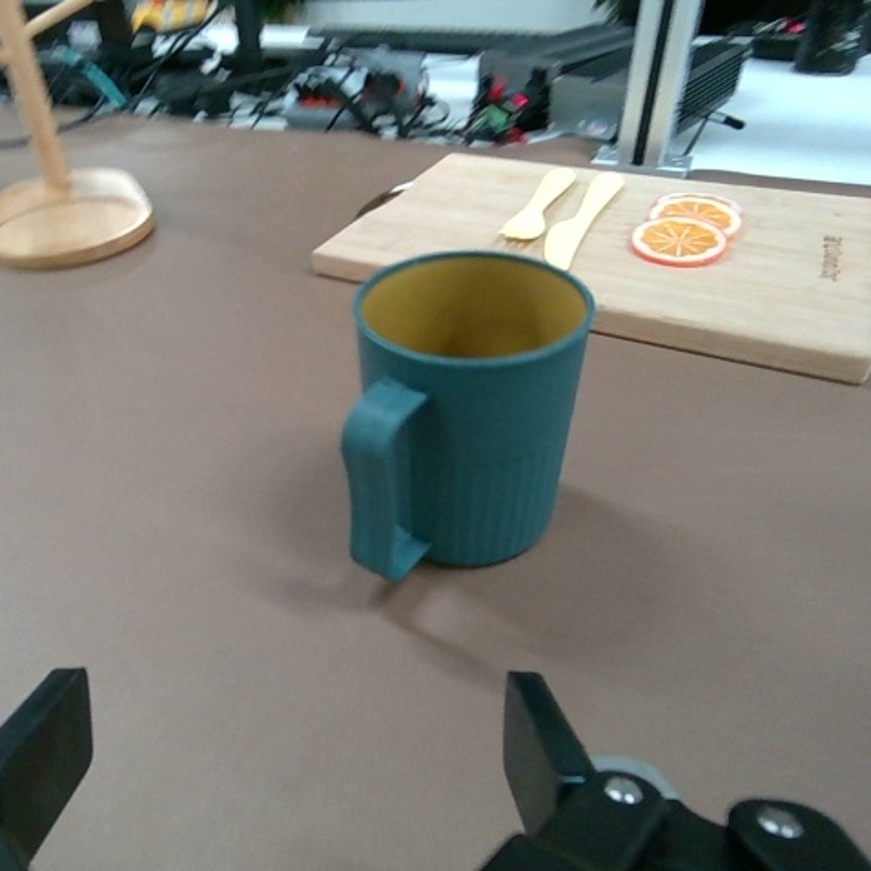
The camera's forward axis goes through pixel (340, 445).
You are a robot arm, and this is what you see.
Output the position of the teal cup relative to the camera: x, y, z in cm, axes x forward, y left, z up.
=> [29.3, -5.4, 4.5]
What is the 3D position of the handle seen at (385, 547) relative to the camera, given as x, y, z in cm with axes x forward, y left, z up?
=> [24.7, -1.5, -3.6]
